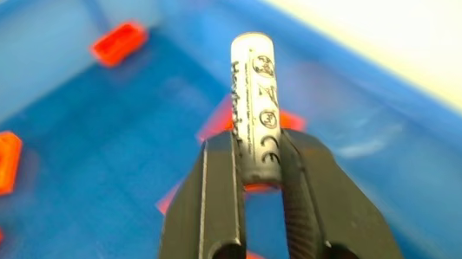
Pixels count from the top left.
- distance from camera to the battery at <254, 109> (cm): 10
